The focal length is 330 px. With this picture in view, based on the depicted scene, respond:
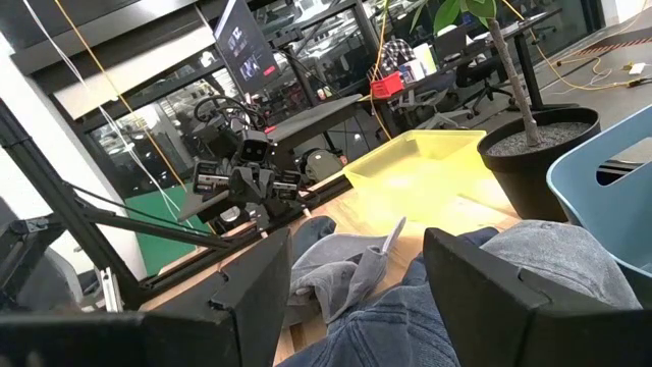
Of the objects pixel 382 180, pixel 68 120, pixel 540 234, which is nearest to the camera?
pixel 540 234

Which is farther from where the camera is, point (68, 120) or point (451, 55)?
point (68, 120)

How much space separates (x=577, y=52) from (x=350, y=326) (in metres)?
4.916

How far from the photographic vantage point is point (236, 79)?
1440mm

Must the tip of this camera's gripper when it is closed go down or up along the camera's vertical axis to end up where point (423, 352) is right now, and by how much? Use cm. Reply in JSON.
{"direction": "down", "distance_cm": 5.6}

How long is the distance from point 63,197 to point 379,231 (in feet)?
2.018

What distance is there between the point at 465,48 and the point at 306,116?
2018 mm

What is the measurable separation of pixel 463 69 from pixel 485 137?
11.765 feet

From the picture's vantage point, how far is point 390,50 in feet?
7.878

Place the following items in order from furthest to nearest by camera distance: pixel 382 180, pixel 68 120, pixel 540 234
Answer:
1. pixel 68 120
2. pixel 382 180
3. pixel 540 234

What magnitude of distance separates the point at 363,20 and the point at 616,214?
3.741 meters

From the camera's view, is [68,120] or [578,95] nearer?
[578,95]

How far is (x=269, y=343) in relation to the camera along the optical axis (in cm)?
8.0

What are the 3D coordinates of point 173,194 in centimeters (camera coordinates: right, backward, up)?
(-166.7, -346.3, -9.6)

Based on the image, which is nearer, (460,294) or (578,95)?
(460,294)

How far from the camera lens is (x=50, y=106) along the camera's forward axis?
10.657 ft

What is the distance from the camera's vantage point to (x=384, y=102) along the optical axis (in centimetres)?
248.3

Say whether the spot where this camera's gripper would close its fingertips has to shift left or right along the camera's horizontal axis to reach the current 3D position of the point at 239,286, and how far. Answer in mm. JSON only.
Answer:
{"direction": "left", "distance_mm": 29}

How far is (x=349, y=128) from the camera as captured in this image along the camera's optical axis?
367.2 centimetres

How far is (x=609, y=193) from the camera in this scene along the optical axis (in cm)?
26.0

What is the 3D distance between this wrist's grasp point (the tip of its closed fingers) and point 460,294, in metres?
0.036

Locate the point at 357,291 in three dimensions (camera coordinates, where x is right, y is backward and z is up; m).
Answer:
(0.025, -0.333, -0.107)

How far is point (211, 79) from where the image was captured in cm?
353.2

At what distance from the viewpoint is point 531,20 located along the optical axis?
2.724 meters

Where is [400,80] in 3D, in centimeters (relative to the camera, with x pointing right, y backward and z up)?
(49.5, -238.4, 75.8)

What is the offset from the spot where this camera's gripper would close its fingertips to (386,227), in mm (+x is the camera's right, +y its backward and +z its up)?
(77, -425, -50)

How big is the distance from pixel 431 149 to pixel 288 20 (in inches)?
130.46
